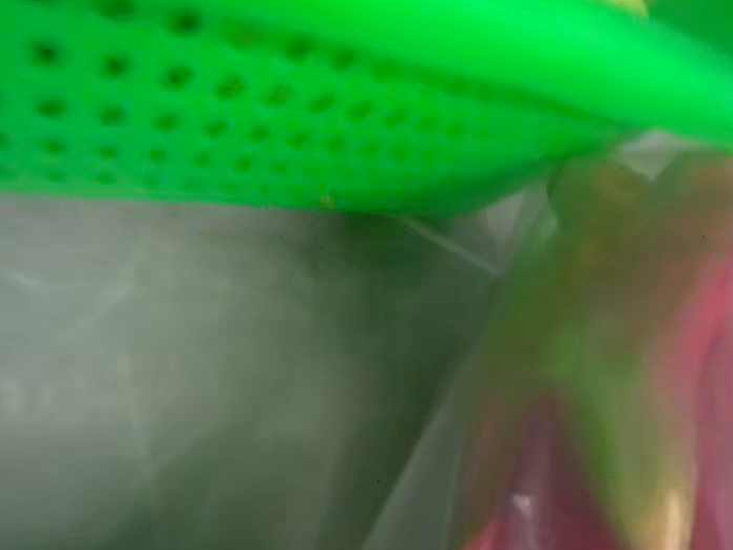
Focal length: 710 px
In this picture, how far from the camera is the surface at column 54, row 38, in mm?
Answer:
The camera is 98 millimeters from the surface at column 54, row 38.
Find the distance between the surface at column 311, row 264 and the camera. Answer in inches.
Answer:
7.1 inches, roughly.
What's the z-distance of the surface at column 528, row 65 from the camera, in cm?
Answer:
Roughly 9.9 centimeters from the viewpoint.
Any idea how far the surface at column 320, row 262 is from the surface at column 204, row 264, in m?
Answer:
My estimate is 0.029 meters.
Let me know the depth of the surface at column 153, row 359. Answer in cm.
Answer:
The depth is 14.8 centimeters.
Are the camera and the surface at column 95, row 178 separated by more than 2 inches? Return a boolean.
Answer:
true
